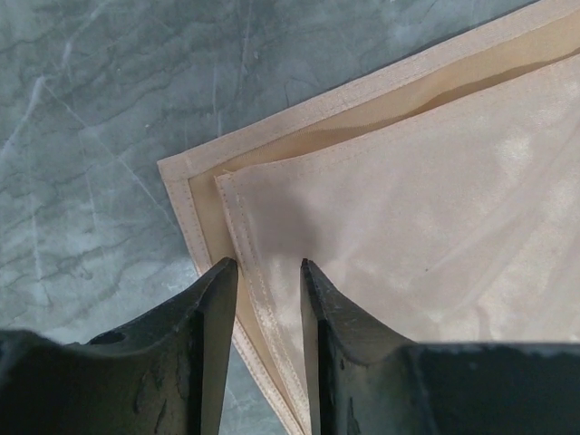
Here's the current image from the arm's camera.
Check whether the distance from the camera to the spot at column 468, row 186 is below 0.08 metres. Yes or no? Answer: no
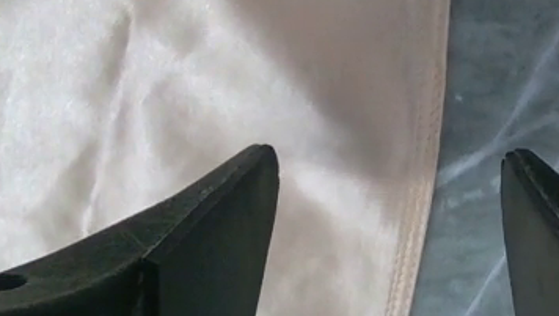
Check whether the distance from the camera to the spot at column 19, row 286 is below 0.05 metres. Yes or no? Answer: no
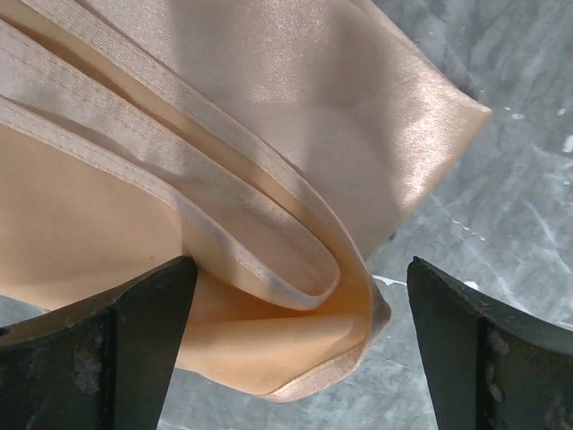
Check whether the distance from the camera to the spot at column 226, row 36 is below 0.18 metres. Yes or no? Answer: yes
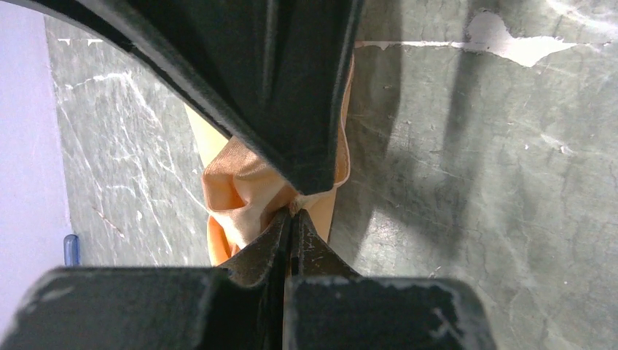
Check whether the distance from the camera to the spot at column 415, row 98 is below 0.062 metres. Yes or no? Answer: no
